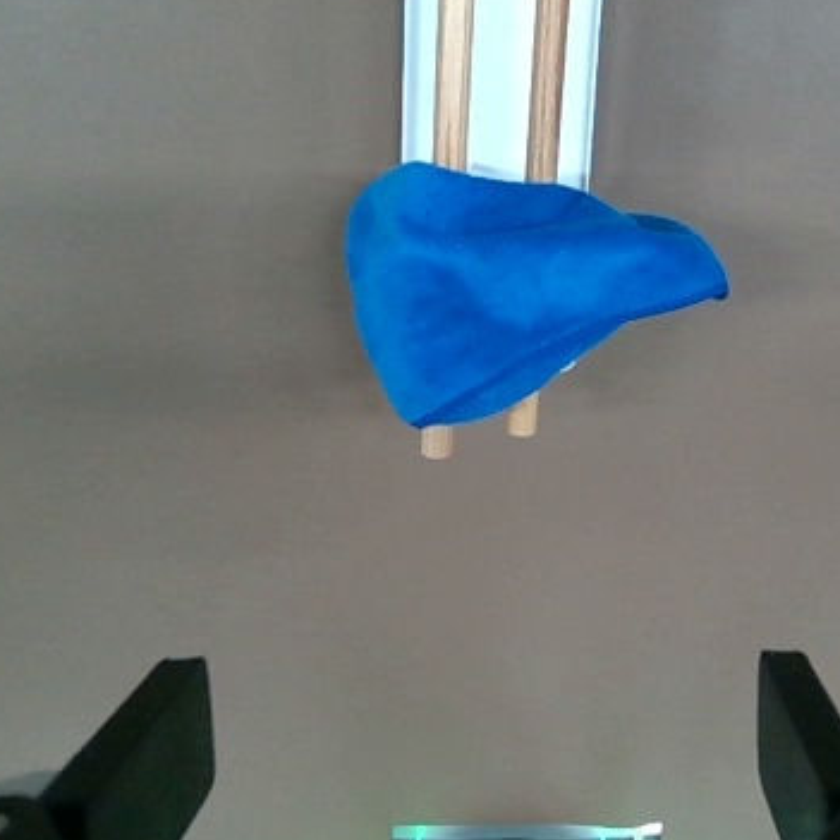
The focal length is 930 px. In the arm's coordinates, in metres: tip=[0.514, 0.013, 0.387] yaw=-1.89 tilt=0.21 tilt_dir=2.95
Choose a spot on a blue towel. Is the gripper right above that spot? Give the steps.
Blue towel: pixel (484, 281)
Where the gripper would land: (506, 291)
Gap right in the image ≈ -0.009 m
Gap up in the image ≈ 0.005 m
Image right, in the arm's axes = (cos(yaw), sin(yaw)) = (cos(-1.89), sin(-1.89)) = (-0.314, -0.949)
Image up, in the arm's axes = (-sin(yaw), cos(yaw)) = (0.949, -0.314)
Move = gap right × image right + gap up × image up = -0.009 × (-0.314, -0.949) + 0.005 × (0.949, -0.314) = (0.008, 0.007) m
Goal = tip + move = (0.514, 0.013) + (0.008, 0.007) = (0.522, 0.020) m
Distance to move = √(0.008² + 0.007²) = 0.011 m
Lined up (within 0.02 m)? 0.011 < 0.02, so yes
